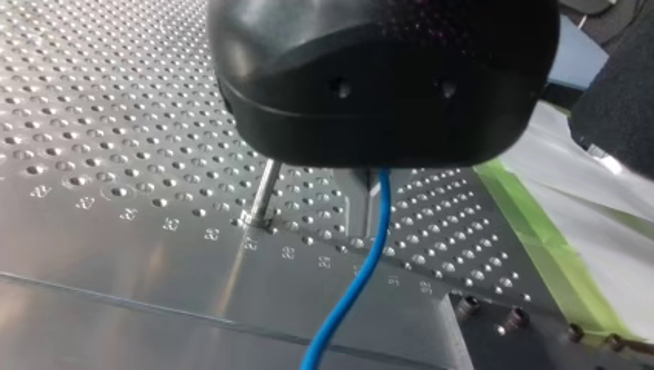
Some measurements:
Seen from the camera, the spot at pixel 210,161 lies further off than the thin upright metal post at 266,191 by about 43 mm.
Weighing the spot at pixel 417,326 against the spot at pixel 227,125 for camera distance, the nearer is the spot at pixel 417,326.
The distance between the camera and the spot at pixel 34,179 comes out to 224 mm.
